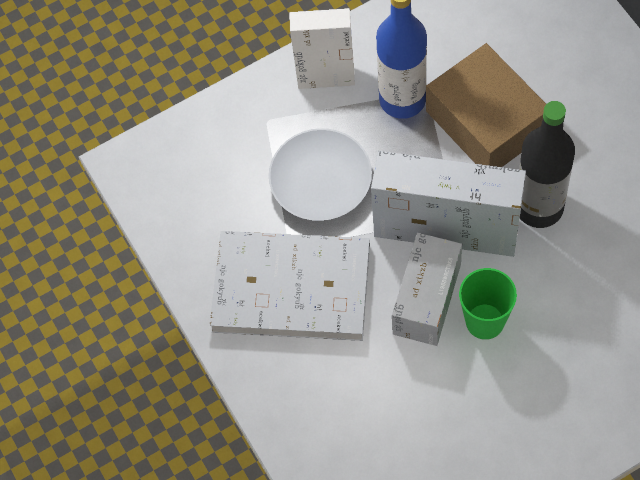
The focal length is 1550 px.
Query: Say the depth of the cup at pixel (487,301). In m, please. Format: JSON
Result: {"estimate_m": 2.3}
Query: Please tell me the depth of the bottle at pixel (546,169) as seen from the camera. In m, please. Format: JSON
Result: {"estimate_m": 2.2}
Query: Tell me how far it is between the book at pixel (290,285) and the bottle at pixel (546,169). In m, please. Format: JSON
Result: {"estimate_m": 0.4}
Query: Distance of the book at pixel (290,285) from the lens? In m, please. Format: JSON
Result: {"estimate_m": 2.3}
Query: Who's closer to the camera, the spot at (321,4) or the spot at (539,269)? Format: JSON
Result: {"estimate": "spot at (539,269)"}
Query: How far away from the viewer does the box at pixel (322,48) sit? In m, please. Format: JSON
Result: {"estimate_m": 2.4}
